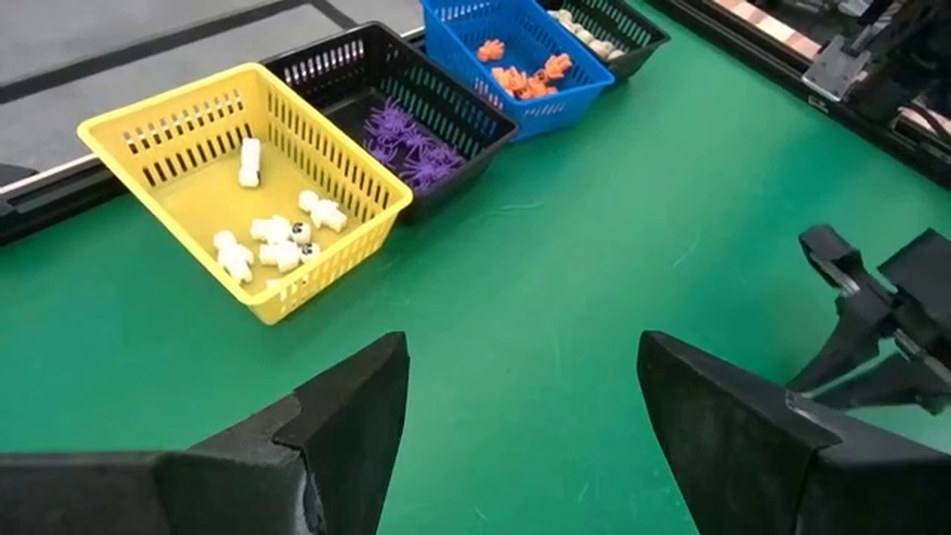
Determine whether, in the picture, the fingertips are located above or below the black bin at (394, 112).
Below.
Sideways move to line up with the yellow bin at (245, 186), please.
Left: 16.4 centimeters.
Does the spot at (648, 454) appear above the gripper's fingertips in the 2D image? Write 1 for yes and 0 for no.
0.
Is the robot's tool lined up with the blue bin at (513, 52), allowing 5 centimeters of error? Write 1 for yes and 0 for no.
0
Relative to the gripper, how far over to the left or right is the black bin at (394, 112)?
Left: 7.9 centimeters.
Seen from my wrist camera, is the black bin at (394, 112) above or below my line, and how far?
Up: 4.5 centimeters.
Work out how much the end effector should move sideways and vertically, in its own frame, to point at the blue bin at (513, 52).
Right: 2.2 centimeters and up: 9.8 centimeters.
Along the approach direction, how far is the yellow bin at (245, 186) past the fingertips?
21.8 centimeters.
